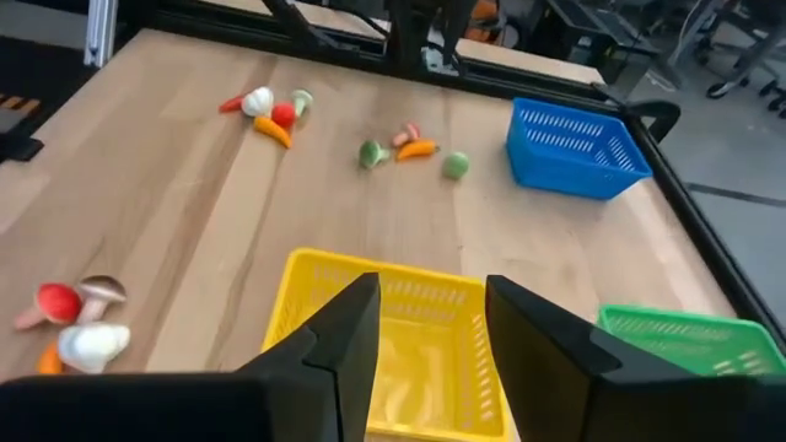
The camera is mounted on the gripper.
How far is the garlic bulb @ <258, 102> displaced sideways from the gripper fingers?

left 162 millimeters

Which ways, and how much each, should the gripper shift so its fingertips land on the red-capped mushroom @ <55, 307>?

left 235 millimeters, down 87 millimeters, forward 129 millimeters

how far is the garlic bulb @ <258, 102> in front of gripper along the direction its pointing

around 362 millimeters

